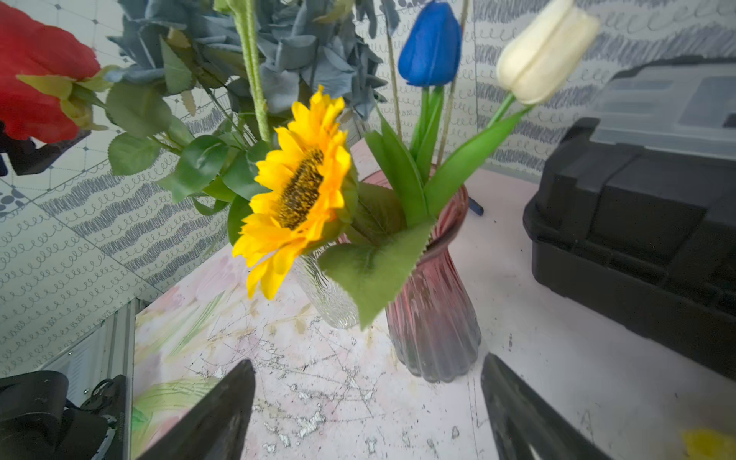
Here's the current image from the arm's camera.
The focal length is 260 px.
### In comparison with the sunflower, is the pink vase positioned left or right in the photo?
right

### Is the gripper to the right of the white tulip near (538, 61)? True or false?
false

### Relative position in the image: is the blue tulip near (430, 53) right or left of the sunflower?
right

